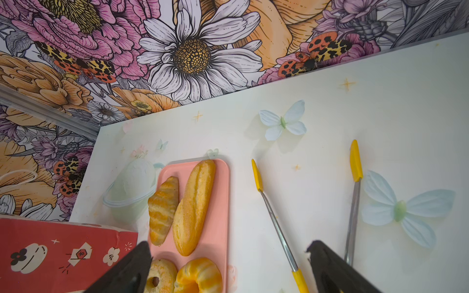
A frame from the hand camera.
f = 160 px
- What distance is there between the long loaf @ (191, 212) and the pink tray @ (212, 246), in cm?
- Around 8.3 cm
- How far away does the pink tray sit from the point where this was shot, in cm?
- Around 35.1 cm
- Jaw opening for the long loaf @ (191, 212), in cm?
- Around 6.4 cm
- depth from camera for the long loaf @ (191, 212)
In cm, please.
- Around 34.8 cm
